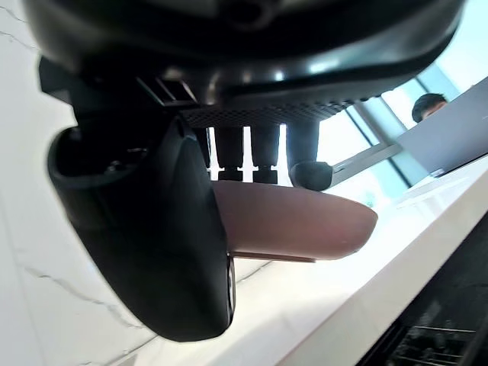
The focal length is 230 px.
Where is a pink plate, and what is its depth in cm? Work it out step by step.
Location: (299, 226)
Edge pixels: (292, 260), (296, 188)
Span in pixels = sqrt((296 - 292)**2 + (260 - 188)**2) = 72 px
True span ~ 3.2 cm
Distance from the camera = focal length * true span / span in pixels = 230 * 3.2 / 72 = 10.2 cm
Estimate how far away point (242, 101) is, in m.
0.062
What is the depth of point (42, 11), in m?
0.041
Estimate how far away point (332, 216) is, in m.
0.098
